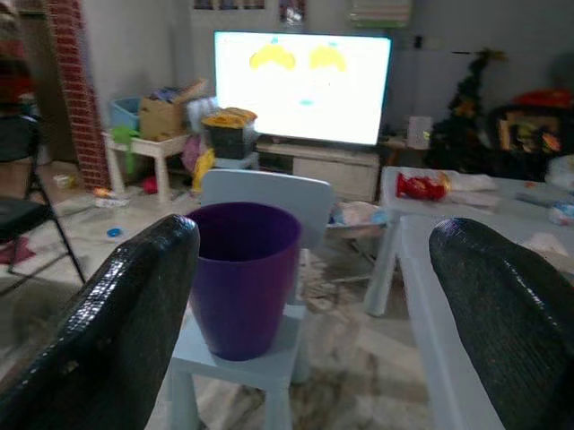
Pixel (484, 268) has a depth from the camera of 76 mm.
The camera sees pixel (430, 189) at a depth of 1268 mm.
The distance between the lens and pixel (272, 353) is 871 mm.
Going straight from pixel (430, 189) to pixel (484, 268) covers 1286 mm.
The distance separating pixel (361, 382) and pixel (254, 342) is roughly 487 mm.
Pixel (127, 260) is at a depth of 70 mm.
